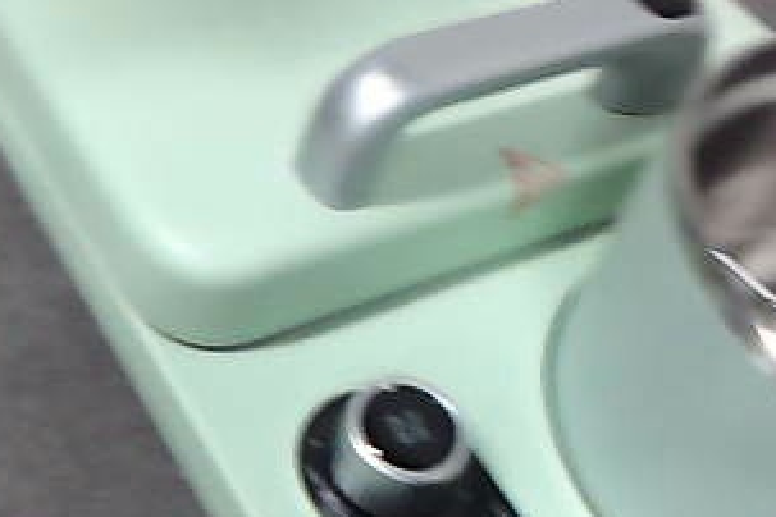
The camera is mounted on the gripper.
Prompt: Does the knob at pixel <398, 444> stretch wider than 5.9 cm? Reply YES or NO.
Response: NO.

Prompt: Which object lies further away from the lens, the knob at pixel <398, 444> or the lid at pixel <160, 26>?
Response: lid

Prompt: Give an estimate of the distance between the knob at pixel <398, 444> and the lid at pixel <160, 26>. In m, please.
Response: 0.150

